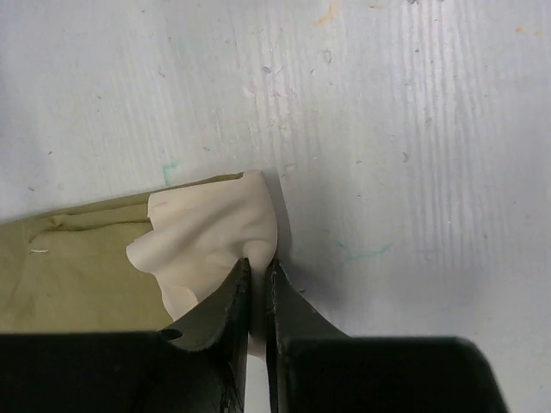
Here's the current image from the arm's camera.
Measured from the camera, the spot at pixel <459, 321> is 140 millimetres away.
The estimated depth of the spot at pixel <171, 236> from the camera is 143 millimetres.
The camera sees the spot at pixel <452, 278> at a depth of 137 millimetres.
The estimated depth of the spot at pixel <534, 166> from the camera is 123 millimetres.
